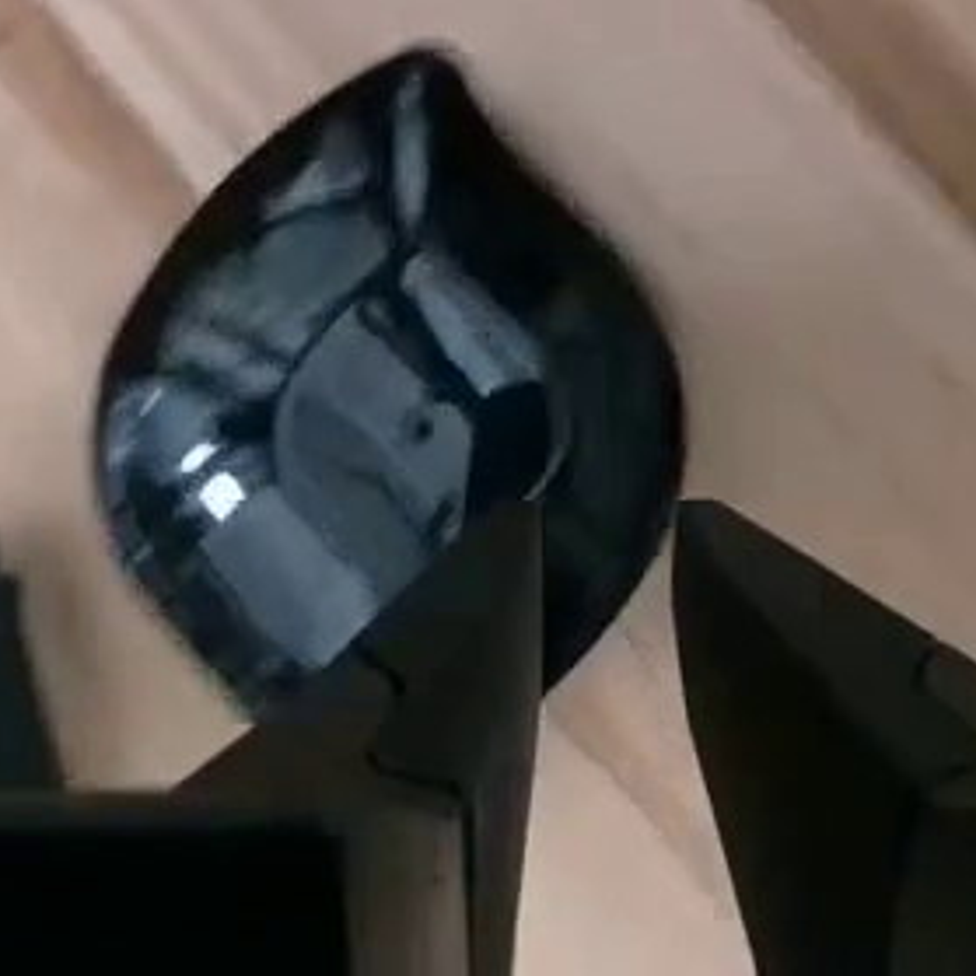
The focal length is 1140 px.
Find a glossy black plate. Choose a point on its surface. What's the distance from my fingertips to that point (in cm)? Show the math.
Where the fingertips would meet: at (615, 539), depth: about 10.9 cm
Glossy black plate: at (393, 362), depth: about 15.6 cm
Forward = object depth - fingertip depth = 15.6 - 10.9 = 4.7 cm
Right of the fingertips: about -2.6 cm
Down from the fingertips: about -1.6 cm
Distance = sqrt(forward^2 + right^2 + down^2) = sqrt(4.7^2 + (-2.6)^2 + (-1.6)^2) = 5.6 cm
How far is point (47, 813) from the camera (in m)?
0.035
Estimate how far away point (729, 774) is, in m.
0.087
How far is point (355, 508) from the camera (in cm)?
15.8
